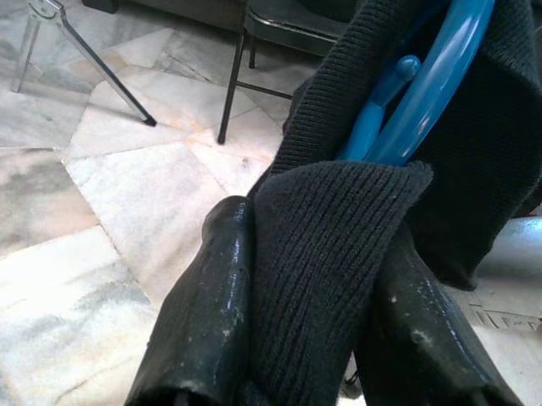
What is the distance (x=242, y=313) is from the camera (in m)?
0.06

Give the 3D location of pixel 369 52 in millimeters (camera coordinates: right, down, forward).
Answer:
(23, -36, 79)

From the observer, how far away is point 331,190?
6.4 centimetres

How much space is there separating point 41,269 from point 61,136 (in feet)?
1.30

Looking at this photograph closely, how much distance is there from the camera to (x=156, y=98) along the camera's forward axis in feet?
3.56

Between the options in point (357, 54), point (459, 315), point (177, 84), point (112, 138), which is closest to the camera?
point (459, 315)

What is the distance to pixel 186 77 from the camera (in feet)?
3.84

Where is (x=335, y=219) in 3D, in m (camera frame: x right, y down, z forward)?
(0.012, 0.003, 0.063)

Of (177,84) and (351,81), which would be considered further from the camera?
(177,84)

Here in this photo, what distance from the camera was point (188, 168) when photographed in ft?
3.15

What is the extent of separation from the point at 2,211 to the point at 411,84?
983mm

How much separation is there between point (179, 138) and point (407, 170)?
1.02 meters

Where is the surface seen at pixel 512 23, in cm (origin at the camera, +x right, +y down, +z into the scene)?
(5.4, -4.1, 7.5)

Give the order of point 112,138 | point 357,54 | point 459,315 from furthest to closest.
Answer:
point 112,138 > point 357,54 > point 459,315

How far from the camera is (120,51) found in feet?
3.88

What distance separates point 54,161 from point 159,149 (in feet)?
0.89

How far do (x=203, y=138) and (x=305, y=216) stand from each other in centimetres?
101.5

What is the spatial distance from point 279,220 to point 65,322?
796mm

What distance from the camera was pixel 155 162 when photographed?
950mm

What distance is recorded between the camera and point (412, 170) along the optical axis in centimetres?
6.5

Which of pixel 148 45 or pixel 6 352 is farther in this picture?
pixel 148 45

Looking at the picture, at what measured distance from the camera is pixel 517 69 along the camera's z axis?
0.256ft
